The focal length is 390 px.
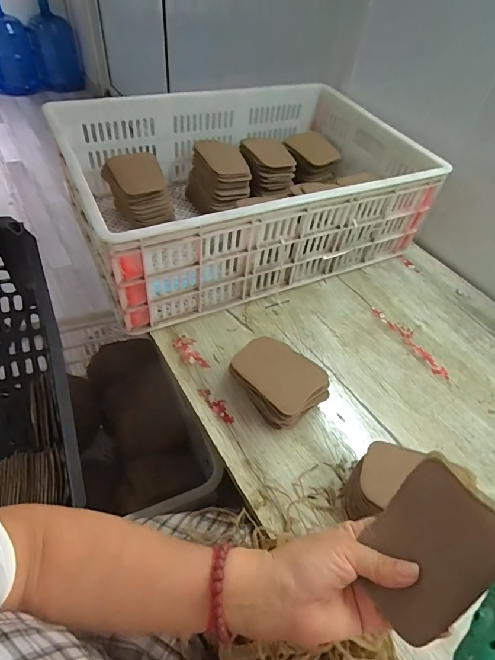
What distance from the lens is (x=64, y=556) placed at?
296mm

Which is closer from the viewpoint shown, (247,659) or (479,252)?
(247,659)

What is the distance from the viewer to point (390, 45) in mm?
835

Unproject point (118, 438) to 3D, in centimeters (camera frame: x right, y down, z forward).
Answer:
(-25.5, 21.3, 76.6)

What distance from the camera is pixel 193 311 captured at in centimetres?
64.0

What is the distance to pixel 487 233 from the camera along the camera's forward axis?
0.84 m

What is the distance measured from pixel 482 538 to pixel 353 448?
25.7 cm

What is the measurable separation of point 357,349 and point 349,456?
0.19 metres

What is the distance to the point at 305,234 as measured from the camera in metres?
0.64

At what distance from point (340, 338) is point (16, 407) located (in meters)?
0.63

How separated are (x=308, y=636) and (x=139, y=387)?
0.61 metres

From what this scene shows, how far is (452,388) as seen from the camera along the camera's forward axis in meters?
0.60

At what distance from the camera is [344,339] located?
65.2 cm

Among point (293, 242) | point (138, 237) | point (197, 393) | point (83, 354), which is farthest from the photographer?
point (83, 354)

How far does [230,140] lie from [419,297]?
56.1 centimetres

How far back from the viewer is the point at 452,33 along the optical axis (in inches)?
31.83

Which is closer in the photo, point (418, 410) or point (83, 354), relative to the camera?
point (418, 410)

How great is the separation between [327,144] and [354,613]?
89.0 centimetres

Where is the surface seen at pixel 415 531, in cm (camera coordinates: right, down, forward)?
(13.0, 15.6, 30.1)

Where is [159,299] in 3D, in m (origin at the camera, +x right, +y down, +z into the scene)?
(-0.130, -0.045, 0.573)

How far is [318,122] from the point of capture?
3.180 feet

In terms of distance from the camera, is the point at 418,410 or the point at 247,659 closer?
the point at 247,659

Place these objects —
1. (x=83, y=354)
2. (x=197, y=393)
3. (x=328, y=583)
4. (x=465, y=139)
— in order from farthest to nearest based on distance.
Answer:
(x=83, y=354) → (x=465, y=139) → (x=197, y=393) → (x=328, y=583)
